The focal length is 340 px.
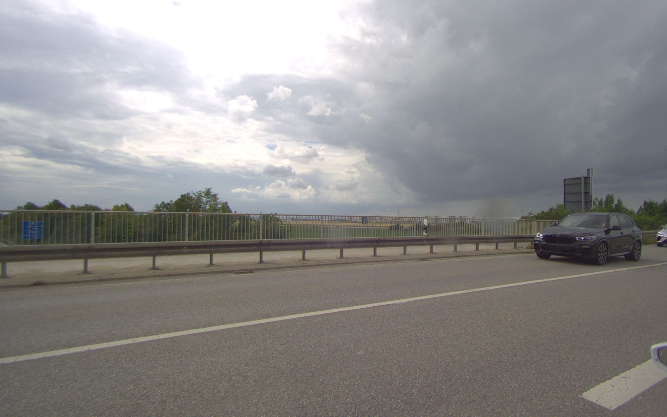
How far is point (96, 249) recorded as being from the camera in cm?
738

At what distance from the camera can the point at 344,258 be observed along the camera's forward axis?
10176mm

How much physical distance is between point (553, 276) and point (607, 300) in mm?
2208

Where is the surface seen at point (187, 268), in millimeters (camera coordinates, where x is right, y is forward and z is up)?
(-3414, 7866, -1274)

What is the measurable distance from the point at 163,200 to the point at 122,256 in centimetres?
4013

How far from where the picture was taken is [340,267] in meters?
8.84

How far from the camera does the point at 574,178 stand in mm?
30689

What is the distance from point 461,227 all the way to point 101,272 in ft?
51.4

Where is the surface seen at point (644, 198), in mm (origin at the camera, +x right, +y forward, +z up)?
(49396, 54773, 1855)

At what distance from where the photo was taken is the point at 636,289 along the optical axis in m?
7.13

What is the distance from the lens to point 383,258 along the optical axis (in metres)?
10.5

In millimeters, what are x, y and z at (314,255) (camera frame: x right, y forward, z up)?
(-677, 10594, -1320)

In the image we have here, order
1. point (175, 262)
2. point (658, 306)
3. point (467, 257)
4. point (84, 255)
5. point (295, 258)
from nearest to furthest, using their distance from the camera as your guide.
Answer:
point (658, 306)
point (84, 255)
point (175, 262)
point (295, 258)
point (467, 257)

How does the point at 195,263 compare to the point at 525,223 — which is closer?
the point at 195,263

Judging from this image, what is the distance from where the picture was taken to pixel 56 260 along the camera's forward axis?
844 cm

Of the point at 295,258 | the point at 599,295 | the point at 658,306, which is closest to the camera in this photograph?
the point at 658,306

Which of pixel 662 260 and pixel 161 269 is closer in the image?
pixel 161 269

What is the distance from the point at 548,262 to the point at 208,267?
33.4ft

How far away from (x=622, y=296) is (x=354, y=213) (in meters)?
9.38

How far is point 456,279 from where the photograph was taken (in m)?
7.72

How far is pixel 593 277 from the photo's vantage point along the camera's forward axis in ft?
27.6

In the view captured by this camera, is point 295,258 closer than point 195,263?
No

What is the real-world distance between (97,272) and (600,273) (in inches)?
478
